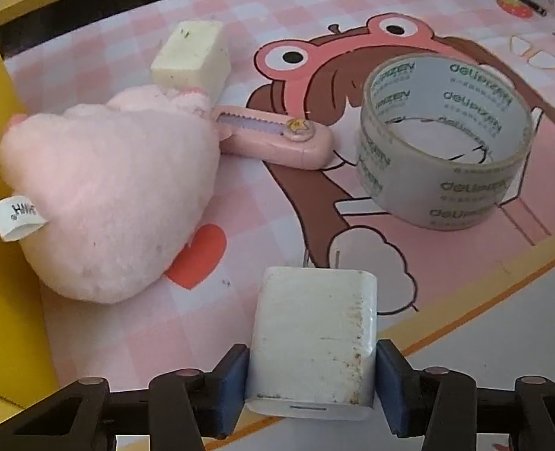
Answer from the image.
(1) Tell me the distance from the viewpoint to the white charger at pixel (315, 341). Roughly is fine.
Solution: 5 in
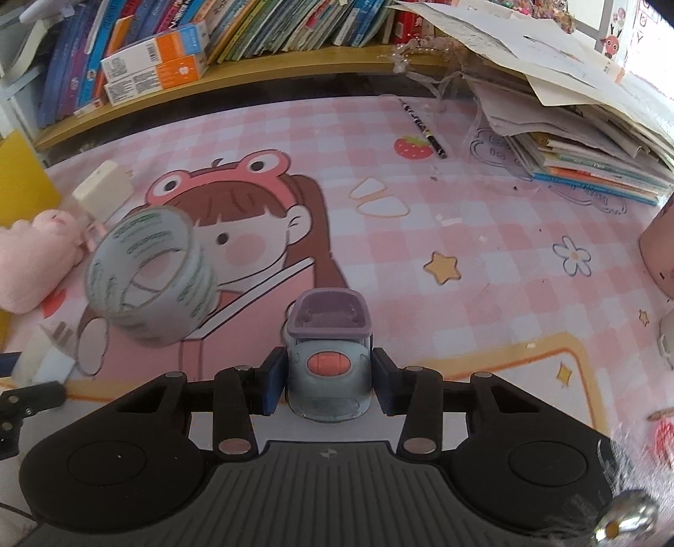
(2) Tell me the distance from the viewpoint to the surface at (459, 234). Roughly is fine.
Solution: 9 in
